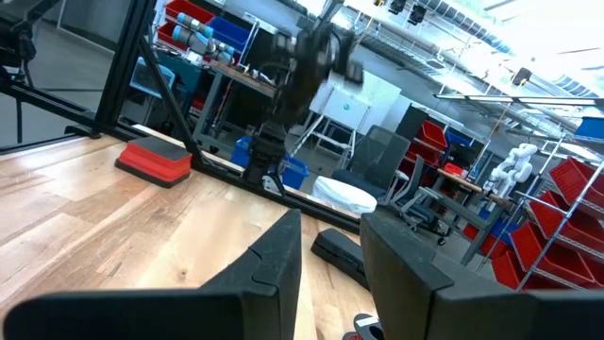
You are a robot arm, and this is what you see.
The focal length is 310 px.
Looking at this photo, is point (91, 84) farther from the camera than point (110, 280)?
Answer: yes
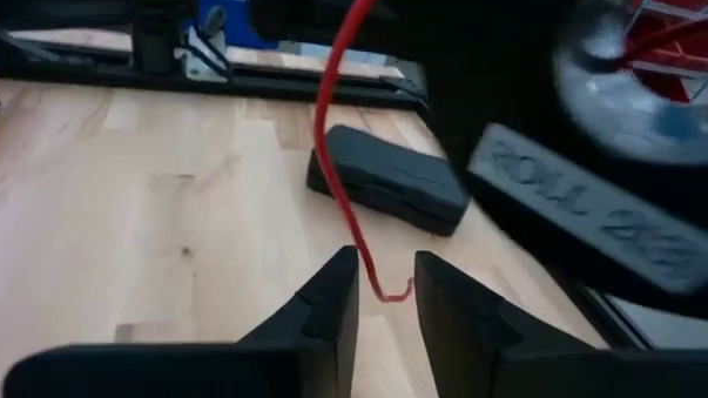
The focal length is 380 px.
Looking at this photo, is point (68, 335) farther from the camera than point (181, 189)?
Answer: no
